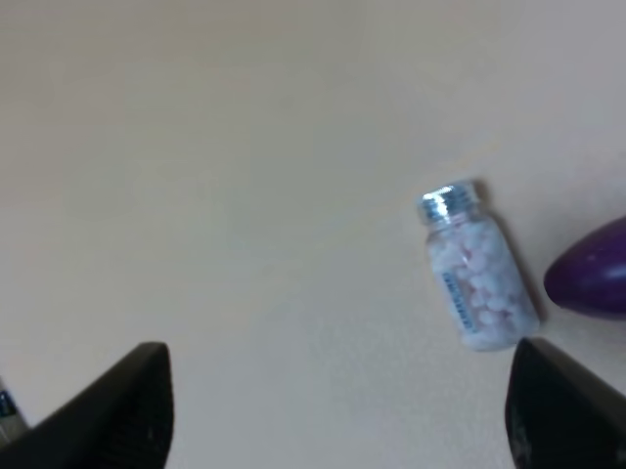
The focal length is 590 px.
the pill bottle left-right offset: 7.2 cm right.
